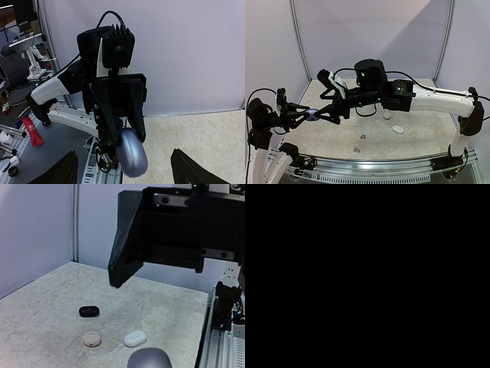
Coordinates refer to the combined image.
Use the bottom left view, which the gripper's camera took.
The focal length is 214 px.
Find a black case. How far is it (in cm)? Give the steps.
Location: (90, 311)
Opposite edges: (78, 311), (99, 311)
Size in pixels = 99 − 78 = 21 px
Actual size ≈ 6.7 cm
Distance from the camera = focal length × actual size ÷ size in pixels = 214 × 6.7 ÷ 21 = 68.3 cm
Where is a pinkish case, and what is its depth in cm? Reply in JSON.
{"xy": [92, 339], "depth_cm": 54.1}
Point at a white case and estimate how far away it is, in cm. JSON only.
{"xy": [135, 337], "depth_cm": 56.4}
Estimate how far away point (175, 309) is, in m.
0.754
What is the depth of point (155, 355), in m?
0.103
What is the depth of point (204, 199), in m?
0.155
